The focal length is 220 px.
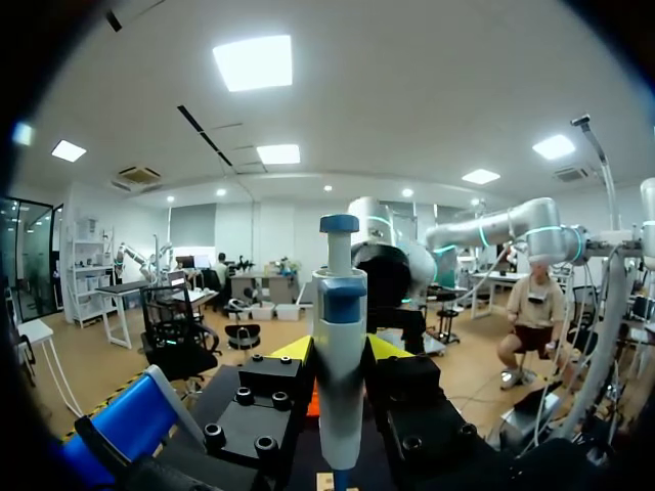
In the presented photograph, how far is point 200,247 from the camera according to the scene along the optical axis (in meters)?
4.929

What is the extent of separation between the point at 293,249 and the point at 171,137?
148.18 inches

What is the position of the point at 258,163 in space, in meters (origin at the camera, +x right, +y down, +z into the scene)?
(-1.304, -1.532, 3.175)

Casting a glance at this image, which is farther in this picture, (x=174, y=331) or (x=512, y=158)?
(x=512, y=158)

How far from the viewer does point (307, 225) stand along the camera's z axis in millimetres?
5284

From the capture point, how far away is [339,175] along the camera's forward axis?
12.363ft

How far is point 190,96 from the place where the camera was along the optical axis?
124.8 centimetres

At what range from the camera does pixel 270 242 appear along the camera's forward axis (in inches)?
200.07

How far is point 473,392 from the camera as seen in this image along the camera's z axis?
4.274ft

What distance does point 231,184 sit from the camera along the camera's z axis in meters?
3.732

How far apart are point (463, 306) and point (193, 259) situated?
21.551 ft

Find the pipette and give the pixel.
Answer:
[338,308]

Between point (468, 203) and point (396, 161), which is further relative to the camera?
point (468, 203)

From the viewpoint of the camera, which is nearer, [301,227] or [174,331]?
[174,331]

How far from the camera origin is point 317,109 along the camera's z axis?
6.287 ft

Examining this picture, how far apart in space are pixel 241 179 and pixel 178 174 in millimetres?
1251

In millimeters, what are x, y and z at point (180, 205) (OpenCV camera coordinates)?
(-4233, -1381, 4626)

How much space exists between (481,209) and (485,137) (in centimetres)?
242.6
